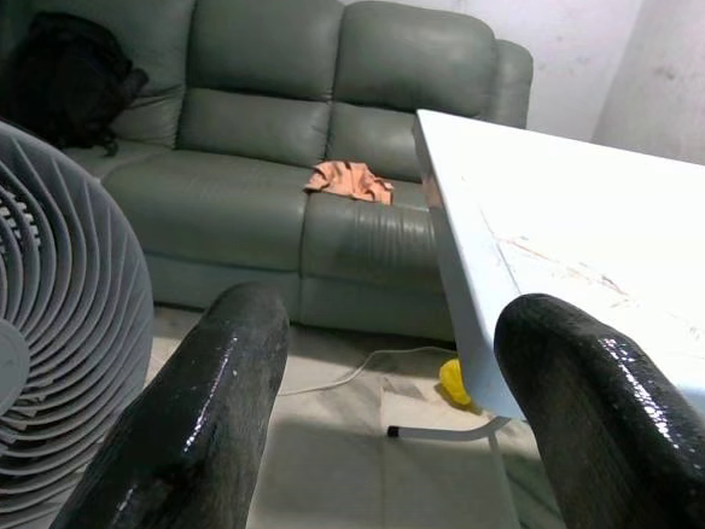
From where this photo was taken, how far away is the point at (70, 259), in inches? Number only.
11.6
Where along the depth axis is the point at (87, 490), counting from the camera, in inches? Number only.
2.2
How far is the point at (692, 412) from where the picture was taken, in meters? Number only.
0.061
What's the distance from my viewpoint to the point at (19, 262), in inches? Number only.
11.0
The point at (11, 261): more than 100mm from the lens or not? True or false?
True
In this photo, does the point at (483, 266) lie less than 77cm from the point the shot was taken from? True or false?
True
